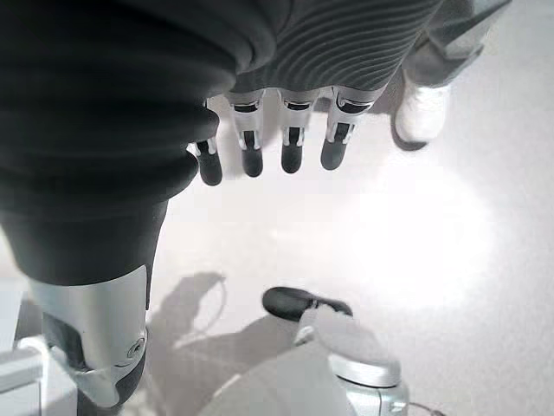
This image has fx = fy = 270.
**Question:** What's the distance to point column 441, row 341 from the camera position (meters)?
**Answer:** approximately 0.551 m

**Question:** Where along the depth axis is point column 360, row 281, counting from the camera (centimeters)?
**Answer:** approximately 59.3 cm

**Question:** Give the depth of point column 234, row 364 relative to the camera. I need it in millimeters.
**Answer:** approximately 586 mm

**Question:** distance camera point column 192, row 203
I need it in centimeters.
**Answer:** approximately 69.1 cm

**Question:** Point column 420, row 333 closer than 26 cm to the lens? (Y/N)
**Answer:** N

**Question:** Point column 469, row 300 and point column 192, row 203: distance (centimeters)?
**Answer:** approximately 66.5 cm

